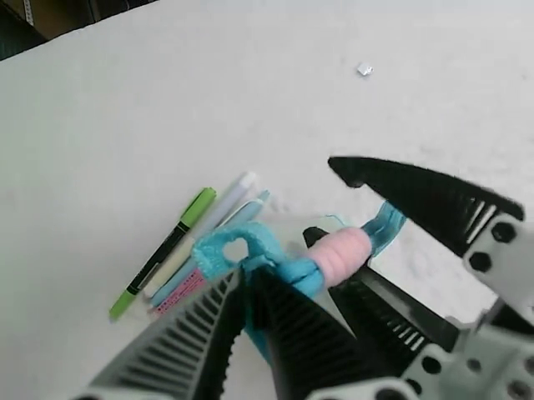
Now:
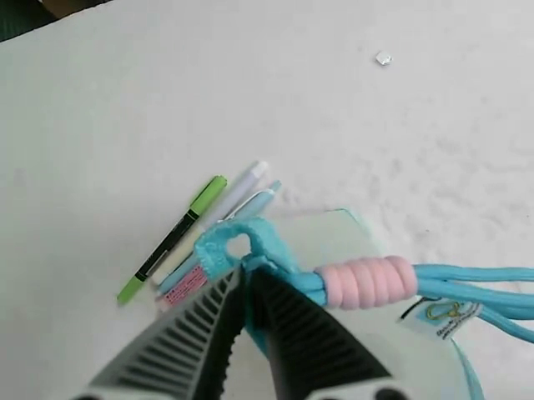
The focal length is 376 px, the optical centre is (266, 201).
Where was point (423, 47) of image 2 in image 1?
[401, 57]
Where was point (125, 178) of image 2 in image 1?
[117, 194]
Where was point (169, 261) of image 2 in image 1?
[161, 273]
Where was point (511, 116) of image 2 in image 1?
[491, 119]
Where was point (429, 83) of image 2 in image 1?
[408, 92]
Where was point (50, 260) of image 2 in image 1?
[44, 277]
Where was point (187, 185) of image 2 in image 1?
[177, 198]
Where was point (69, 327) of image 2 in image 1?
[62, 343]
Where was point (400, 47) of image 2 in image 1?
[379, 59]
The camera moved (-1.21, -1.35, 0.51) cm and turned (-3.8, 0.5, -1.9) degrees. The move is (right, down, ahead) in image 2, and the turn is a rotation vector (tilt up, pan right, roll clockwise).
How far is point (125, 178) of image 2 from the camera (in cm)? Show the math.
Match in image 1: (117, 194)
Lens distortion: small
With the camera's turn undone = (117, 194) rotated by (3.8, -0.5, 1.9) degrees = (113, 164)
Parallax in y = 164 - 178 = -14 px
Pixels from centre = 164 - 201 = -37 px
Depth = (focal length × move down - pixels from centre × move ahead) / parallax = (376 × (-1.35) - (-37) × 0.51) / (-14) = (-507.6 - (-18.87)) / (-14) = -488.73 / (-14) = 34.9 cm
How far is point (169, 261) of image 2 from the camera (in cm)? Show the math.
Match in image 1: (161, 273)
Lens distortion: small
With the camera's turn undone = (161, 273) rotated by (3.8, -0.5, 1.9) degrees = (157, 244)
Parallax in y = 244 - 261 = -17 px
Pixels from centre = 244 - 201 = 43 px
Depth = (focal length × move down - pixels from centre × move ahead) / parallax = (376 × (-1.35) - 43 × 0.51) / (-17) = (-507.6 - 21.93) / (-17) = -529.53 / (-17) = 31.1 cm
